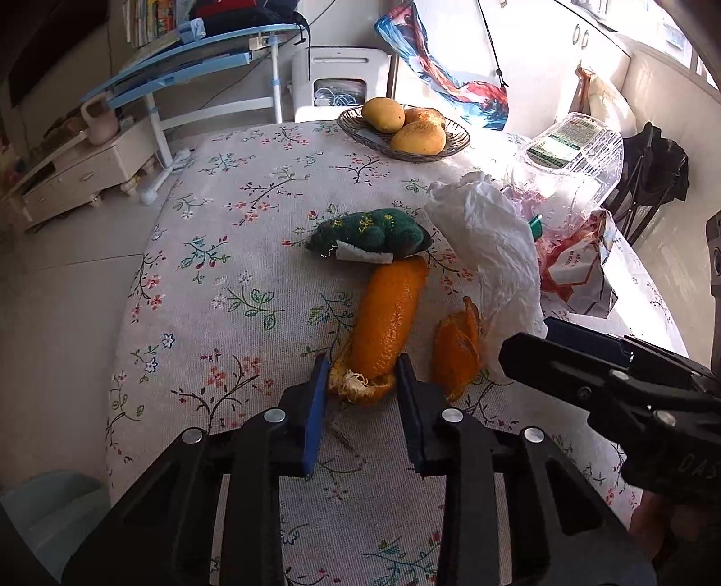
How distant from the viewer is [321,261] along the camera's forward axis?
0.17 metres

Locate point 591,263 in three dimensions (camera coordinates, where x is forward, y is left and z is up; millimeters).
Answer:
(116, -132, 16)

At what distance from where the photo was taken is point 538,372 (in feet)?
0.27

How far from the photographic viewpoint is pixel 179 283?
150mm

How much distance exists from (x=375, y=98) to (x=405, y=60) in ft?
2.41

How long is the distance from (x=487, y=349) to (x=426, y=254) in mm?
77

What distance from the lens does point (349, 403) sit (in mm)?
119

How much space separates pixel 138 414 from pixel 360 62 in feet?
3.61

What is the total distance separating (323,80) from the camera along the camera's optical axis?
0.81 meters

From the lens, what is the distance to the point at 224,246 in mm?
169

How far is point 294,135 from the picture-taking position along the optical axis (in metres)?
0.27

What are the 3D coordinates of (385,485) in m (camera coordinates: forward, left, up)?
(0.098, -0.012, -0.082)

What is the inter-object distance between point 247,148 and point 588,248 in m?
0.31

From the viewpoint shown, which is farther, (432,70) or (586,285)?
(432,70)

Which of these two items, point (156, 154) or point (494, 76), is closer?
point (494, 76)

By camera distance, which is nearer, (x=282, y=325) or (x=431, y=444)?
(x=431, y=444)

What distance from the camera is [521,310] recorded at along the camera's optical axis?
0.377 ft

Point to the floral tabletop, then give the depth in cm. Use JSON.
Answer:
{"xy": [235, 253], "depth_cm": 16.7}
